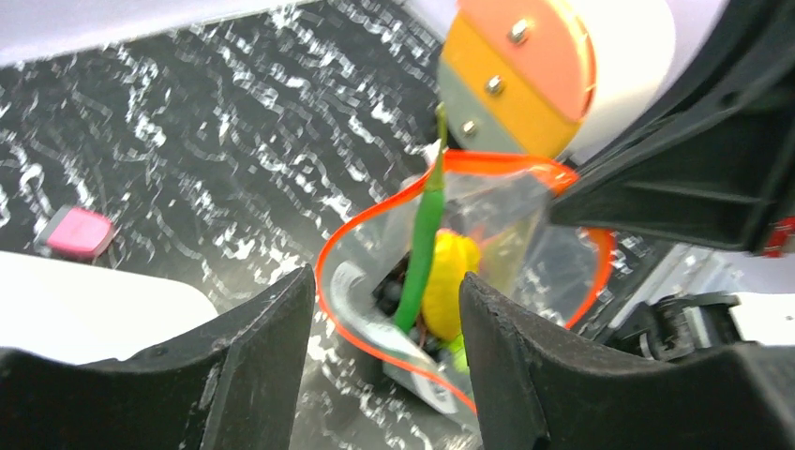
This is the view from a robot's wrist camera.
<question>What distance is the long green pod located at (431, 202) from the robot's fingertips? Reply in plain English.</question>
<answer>The straight-line distance between the gripper tips and the long green pod located at (431, 202) is 8.0 cm.</answer>
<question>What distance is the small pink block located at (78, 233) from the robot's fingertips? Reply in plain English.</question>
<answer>The straight-line distance between the gripper tips and the small pink block located at (78, 233) is 39.5 cm.</answer>
